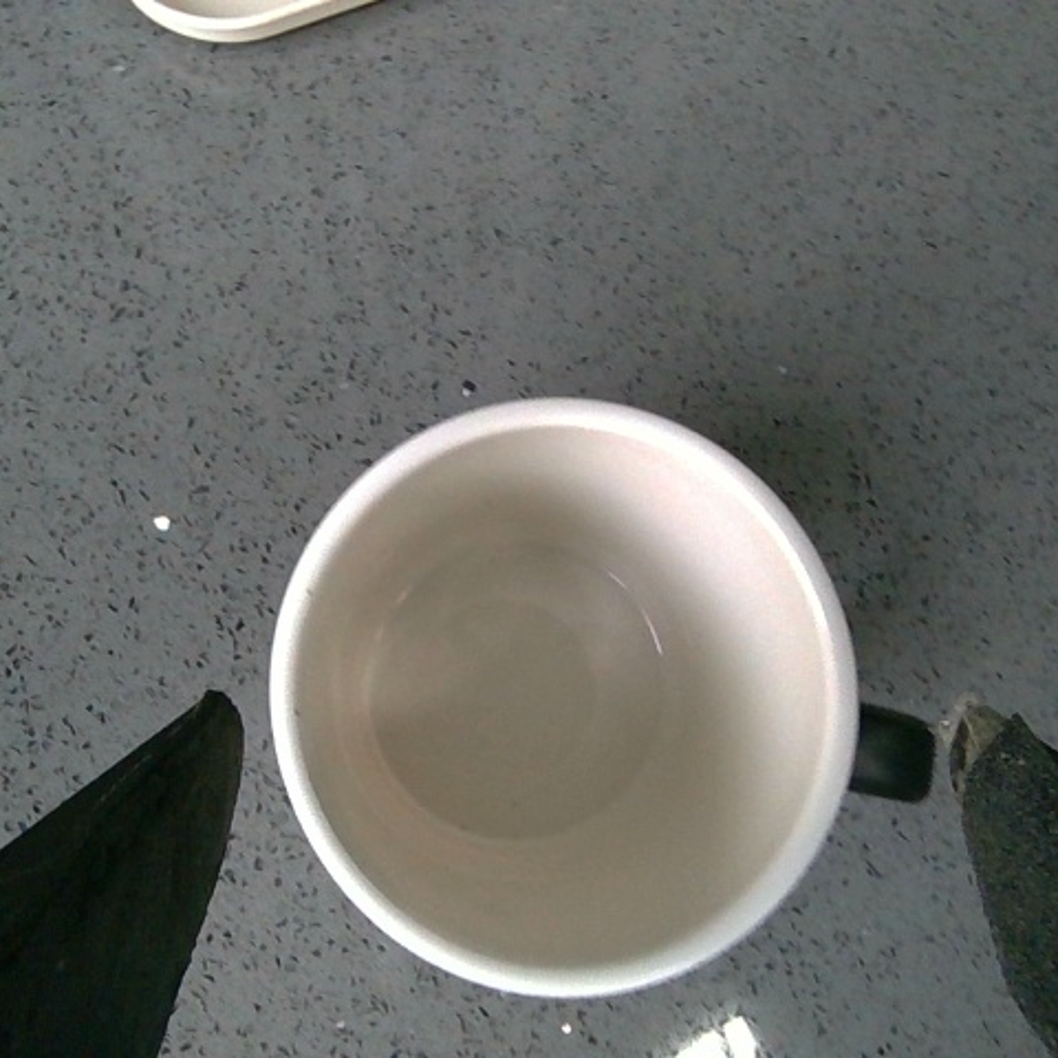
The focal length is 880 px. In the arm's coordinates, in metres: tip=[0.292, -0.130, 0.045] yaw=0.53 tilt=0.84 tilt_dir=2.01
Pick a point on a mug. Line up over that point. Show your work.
Mug: pixel (574, 732)
Spot straight below the gripper: (489, 776)
Offset right in the picture ~ 0.020 m
Offset up in the picture ~ 0.011 m
Picture right, in the arm's axes = (cos(yaw), sin(yaw)) = (cos(0.53), sin(0.53)) = (0.863, 0.506)
Picture up, in the arm's axes = (-sin(yaw), cos(yaw)) = (-0.506, 0.863)
Move = offset right * picture right + offset up * picture up = 0.020 * (0.863, 0.506) + 0.011 * (-0.506, 0.863) = (0.012, 0.020) m
New position = tip + move = (0.292, -0.130) + (0.012, 0.020) = (0.304, -0.110) m
Distance to move = sqrt(0.012**2 + 0.020**2) = 0.023 m
Lined up already (within 0.02 m)? 0.023 >= 0.02, so no
